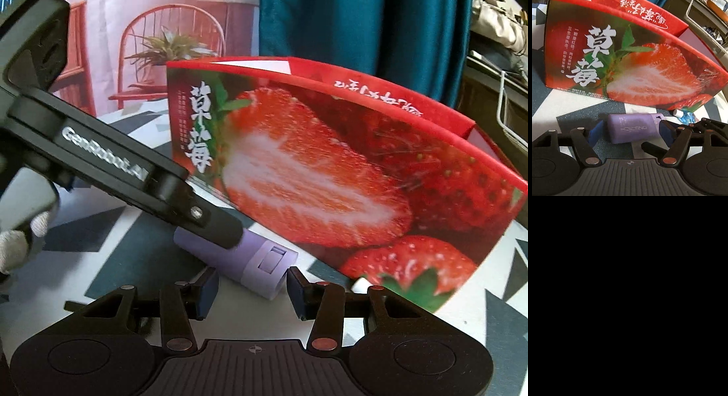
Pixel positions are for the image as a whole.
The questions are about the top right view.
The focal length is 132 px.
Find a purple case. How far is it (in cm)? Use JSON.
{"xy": [633, 128], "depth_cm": 16.2}
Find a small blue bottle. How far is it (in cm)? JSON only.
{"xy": [685, 115], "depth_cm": 24.7}
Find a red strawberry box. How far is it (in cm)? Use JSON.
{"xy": [633, 56], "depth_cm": 14.1}
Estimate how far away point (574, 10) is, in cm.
9.2
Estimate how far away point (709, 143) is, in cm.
7.0
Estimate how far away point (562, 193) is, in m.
0.035
